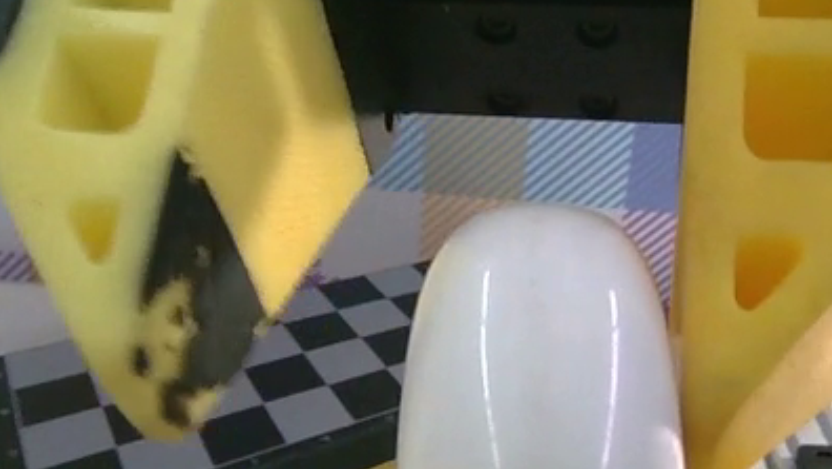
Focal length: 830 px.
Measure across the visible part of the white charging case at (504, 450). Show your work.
Physical size ≈ 2.0 cm
Edge pixels: (398, 450), (681, 450)
Size in the image = 681 - 398 = 283 px
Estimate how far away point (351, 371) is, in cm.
52.0
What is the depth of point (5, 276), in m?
0.739
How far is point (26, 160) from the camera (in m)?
0.070
